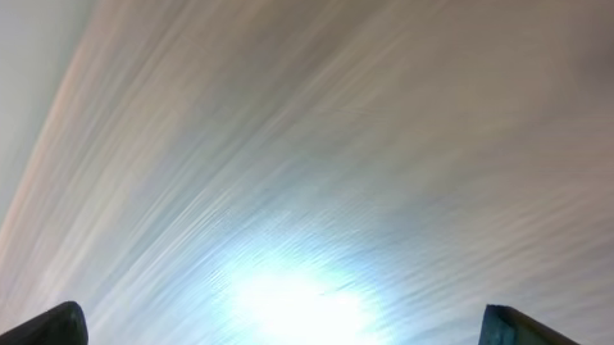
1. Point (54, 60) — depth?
About 42.7 cm.
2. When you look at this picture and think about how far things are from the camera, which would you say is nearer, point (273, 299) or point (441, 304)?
Point (441, 304).
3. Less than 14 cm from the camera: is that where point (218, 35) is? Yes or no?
No.
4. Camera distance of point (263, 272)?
About 25.6 cm.
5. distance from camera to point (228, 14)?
About 26.9 cm.
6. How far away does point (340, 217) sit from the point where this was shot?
About 22.1 cm.
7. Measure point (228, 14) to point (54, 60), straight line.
About 26.8 cm.
